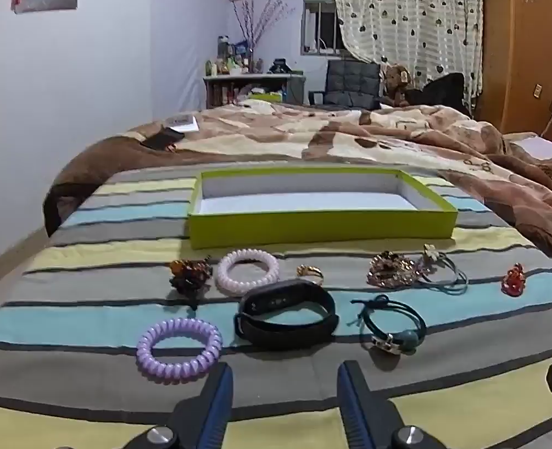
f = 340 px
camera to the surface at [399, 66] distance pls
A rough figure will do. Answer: about 93 inches
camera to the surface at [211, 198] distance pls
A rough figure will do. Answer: about 17 inches
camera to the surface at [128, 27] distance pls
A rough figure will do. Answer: about 66 inches
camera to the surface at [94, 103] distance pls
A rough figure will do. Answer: about 63 inches
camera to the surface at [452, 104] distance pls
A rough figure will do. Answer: about 88 inches
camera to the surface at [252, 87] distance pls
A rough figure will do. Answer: about 105 inches
